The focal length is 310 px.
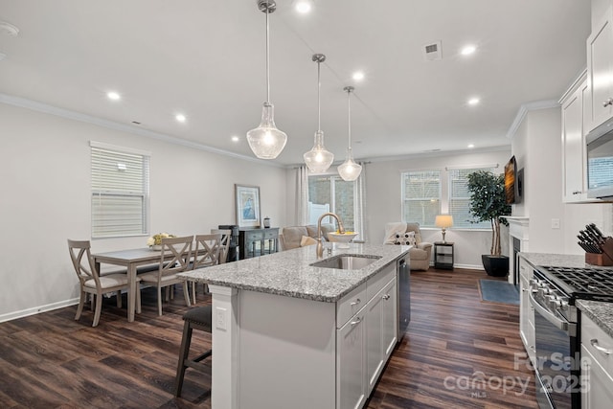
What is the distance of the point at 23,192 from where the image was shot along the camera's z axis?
371cm

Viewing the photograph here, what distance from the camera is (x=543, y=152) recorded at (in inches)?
153

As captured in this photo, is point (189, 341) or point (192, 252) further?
point (192, 252)

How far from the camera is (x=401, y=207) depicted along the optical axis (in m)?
7.49

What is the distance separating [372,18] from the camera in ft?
7.00

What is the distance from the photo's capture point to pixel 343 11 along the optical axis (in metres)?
2.05

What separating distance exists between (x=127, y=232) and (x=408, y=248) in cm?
420

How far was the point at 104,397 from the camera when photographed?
217cm

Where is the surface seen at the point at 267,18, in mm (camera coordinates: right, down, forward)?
(-259, -1241, 2055)

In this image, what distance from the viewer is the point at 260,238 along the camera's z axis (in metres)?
6.94

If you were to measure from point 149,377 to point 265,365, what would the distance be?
132 centimetres

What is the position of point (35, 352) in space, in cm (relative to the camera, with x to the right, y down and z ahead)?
(-247, 135, 281)

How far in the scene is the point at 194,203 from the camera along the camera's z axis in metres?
5.95

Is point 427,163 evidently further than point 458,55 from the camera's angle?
Yes

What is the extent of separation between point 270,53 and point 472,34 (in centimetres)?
158

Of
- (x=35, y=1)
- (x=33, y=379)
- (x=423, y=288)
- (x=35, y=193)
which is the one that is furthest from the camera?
(x=423, y=288)

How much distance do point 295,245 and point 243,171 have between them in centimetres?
218

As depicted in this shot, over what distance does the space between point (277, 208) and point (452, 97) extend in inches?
219

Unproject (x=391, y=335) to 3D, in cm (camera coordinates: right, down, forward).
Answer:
(74, 114, 267)

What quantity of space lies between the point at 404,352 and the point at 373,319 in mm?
998

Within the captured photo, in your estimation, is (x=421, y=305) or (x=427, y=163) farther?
(x=427, y=163)

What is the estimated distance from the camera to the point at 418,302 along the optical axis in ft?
14.3

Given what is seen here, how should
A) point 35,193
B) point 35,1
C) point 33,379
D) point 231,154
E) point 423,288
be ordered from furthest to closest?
point 231,154
point 423,288
point 35,193
point 33,379
point 35,1
